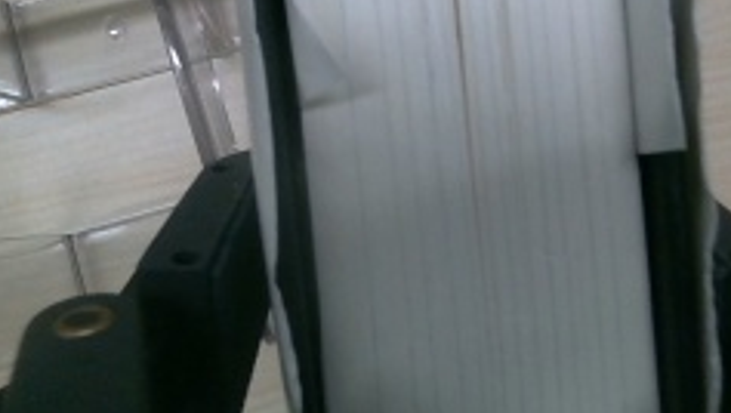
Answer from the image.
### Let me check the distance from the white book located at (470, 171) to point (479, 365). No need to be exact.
20 mm

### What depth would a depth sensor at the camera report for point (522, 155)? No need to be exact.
69 mm

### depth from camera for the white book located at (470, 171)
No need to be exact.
69 mm

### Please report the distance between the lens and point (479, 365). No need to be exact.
71 mm

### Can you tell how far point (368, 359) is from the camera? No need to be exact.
71 mm

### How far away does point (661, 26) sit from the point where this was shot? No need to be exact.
67 mm

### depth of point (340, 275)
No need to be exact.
71 mm

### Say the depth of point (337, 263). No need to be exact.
70 mm

